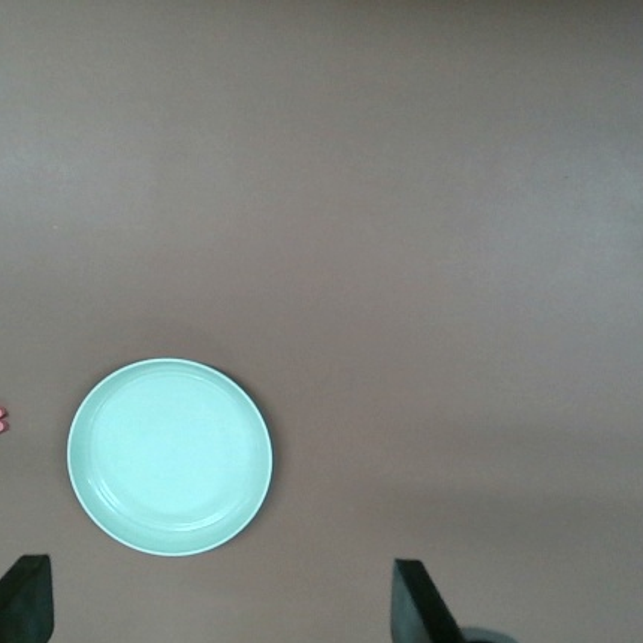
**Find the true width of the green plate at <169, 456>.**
7.9 inches

